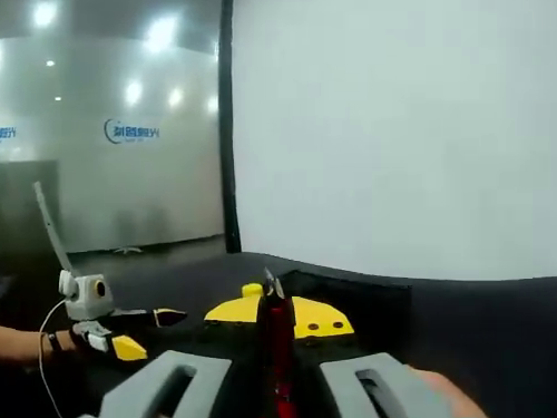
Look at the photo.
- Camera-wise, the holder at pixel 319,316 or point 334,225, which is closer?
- The holder at pixel 319,316.
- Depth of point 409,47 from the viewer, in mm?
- 441 millimeters.
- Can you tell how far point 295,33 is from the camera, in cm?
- 70.6 centimeters.
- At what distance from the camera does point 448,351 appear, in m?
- 0.225 meters.
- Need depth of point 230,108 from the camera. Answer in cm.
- 103.0 centimeters.
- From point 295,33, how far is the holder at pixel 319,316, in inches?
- 36.6 inches.
